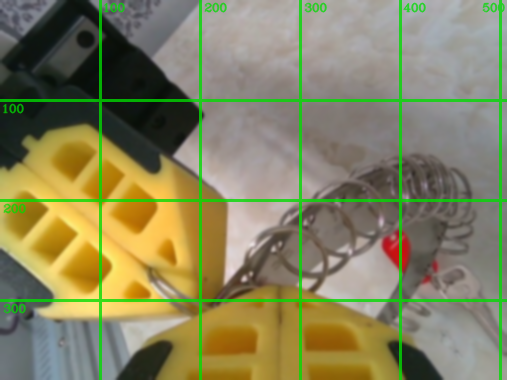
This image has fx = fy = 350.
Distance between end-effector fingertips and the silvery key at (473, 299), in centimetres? It's 16.4 centimetres.
